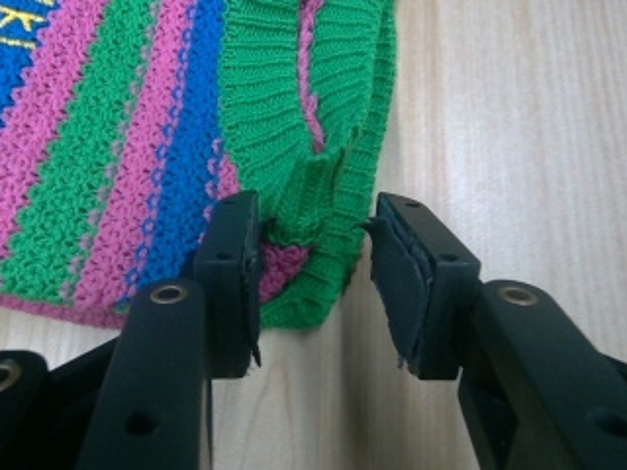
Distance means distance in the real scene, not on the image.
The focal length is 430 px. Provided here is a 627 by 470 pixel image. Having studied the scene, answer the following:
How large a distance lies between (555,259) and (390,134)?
2.18 inches

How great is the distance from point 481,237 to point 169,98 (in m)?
0.100

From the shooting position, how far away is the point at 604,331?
0.108 m

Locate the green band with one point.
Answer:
[312, 185]

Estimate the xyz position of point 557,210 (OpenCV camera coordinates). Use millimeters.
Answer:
(65, -7, 118)

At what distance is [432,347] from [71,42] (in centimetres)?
14.5

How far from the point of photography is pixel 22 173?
0.402 feet

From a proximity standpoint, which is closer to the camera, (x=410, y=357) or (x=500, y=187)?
(x=410, y=357)

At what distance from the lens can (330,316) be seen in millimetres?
112

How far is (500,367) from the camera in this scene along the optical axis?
0.063 meters

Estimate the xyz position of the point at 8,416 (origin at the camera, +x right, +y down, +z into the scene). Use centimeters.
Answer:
(-3.7, 2.2, 4.9)

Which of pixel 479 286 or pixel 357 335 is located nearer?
pixel 479 286

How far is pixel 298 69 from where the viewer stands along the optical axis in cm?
12.6

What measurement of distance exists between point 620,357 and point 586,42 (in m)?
0.092

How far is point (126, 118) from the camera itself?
0.128 metres

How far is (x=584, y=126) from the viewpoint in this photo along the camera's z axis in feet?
0.409

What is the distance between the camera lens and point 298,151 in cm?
10.8

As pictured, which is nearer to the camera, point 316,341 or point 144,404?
point 144,404
